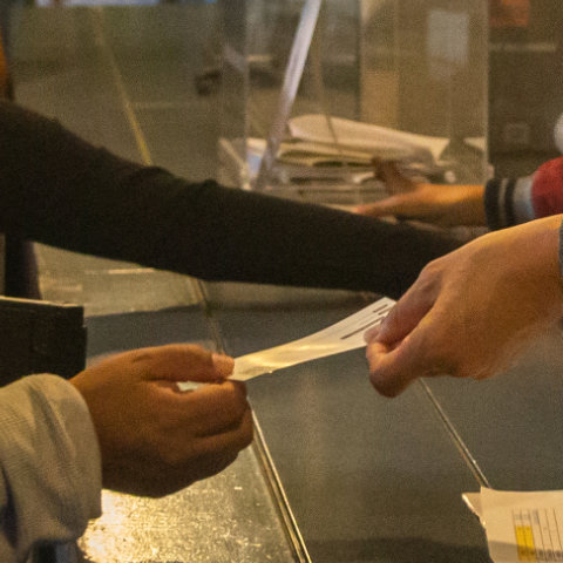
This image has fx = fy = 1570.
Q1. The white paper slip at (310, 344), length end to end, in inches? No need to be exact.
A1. 5 in

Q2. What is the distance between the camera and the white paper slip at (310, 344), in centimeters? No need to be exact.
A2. 92 cm

